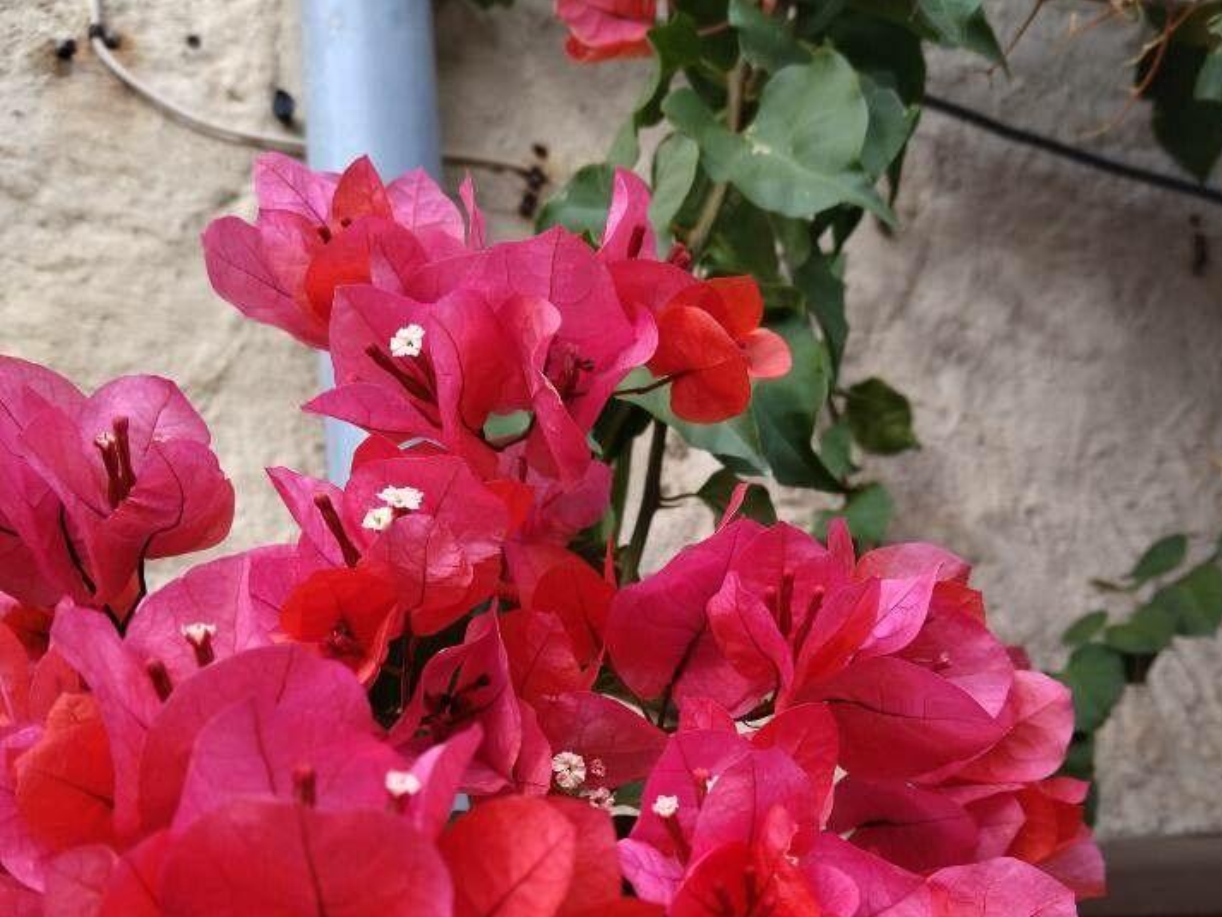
I'd like the distance from the camera to the green leaf located at (790, 141). Give it in meters. 0.739
The green leaf located at (790, 141) — how wide is it in reality? Give it in meters. 0.048
